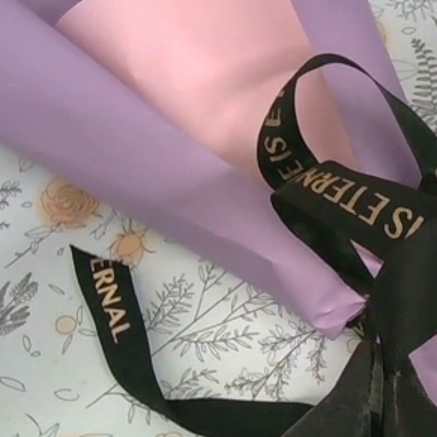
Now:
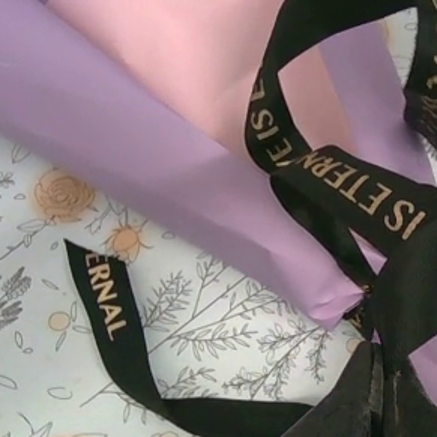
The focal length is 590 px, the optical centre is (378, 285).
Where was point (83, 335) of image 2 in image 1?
[88, 338]
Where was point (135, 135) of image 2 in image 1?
[135, 142]
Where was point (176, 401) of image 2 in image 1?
[179, 402]
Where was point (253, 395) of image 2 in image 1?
[254, 396]
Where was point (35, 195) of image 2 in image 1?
[41, 203]
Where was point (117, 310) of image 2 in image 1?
[121, 313]
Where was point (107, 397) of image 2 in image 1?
[112, 398]
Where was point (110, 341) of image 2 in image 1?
[114, 344]
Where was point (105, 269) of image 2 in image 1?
[110, 273]
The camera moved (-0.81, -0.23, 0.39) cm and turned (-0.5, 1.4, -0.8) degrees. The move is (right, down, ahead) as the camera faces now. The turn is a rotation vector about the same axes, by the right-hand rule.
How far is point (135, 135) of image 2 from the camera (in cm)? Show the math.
Same point in image 1: (135, 142)
Lens distortion: small
Without the rotation = (135, 142) rotated by (0.5, -1.4, 0.8) degrees = (119, 131)
Parallax in x = 119 - 135 = -16 px
Pixels from centre = 119 - 378 = -259 px
Depth = (focal length · move right - pixels from centre · move ahead) / parallax = (590 · (-0.81) - (-259) · 0.39) / (-16) = (-477.9 - (-101.01)) / (-16) = -376.89 / (-16) = 23.6 cm
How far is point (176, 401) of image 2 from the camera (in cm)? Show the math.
Same point in image 1: (179, 402)
Lens distortion: small
Without the rotation = (179, 402) rotated by (0.5, -1.4, 0.8) degrees = (162, 395)
Parallax in x = 162 - 176 = -14 px
Pixels from centre = 162 - 378 = -216 px
Depth = (focal length · move right - pixels from centre · move ahead) / parallax = (590 · (-0.81) - (-216) · 0.39) / (-14) = (-477.9 - (-84.24)) / (-14) = -393.66 / (-14) = 28.1 cm
